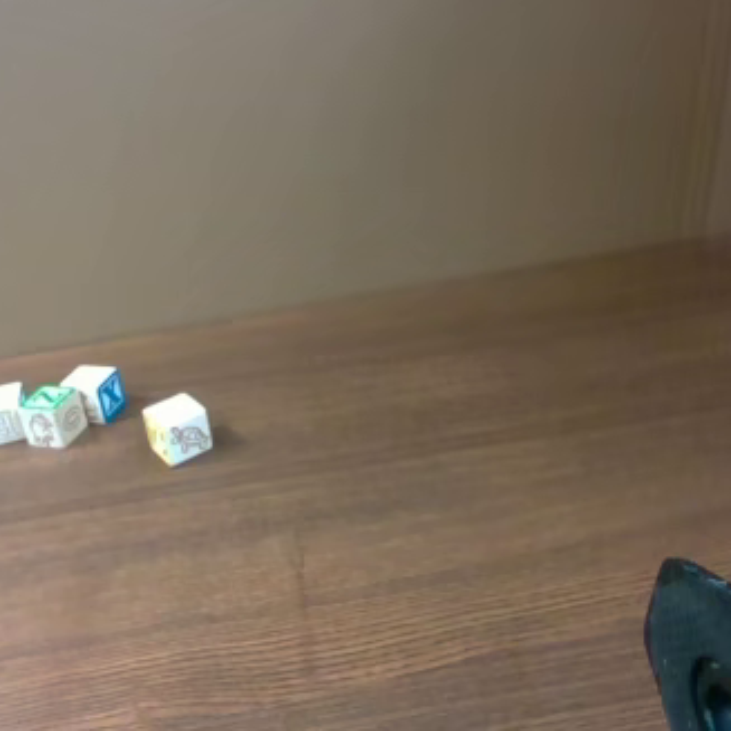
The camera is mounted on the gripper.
distance from fingertips to the baseball cube at 177,421: 35 centimeters
